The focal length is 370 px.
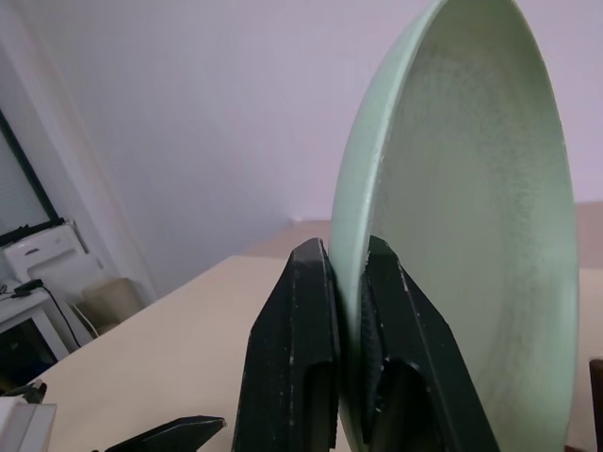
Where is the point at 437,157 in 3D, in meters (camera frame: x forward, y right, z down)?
(0.137, 0.052, -0.025)

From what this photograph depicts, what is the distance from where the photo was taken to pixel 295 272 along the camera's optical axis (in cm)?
6.9

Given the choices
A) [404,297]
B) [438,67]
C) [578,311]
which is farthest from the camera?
[578,311]

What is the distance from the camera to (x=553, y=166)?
0.596 feet

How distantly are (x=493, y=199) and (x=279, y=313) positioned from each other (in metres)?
0.148

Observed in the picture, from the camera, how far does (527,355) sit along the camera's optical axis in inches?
6.99

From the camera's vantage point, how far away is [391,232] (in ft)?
0.377

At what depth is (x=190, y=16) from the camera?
2.770ft

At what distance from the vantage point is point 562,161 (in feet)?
0.589

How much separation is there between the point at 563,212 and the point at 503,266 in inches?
1.66

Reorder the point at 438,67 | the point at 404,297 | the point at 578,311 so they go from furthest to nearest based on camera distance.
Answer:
the point at 578,311
the point at 438,67
the point at 404,297

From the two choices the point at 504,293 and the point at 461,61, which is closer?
the point at 461,61

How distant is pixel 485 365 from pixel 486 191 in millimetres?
79

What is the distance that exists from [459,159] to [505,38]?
0.157 feet

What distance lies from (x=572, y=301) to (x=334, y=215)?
0.568 feet

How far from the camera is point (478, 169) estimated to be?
0.532ft

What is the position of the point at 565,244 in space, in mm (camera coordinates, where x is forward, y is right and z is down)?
(187, 137, 10)

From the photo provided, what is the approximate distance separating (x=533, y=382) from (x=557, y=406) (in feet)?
0.039

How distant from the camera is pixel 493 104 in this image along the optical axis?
0.159 m

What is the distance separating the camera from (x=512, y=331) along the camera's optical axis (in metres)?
0.181

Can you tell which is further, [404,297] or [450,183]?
[450,183]

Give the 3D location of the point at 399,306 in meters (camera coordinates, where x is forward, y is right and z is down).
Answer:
(0.064, 0.018, 0.014)

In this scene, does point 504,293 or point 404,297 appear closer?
point 404,297
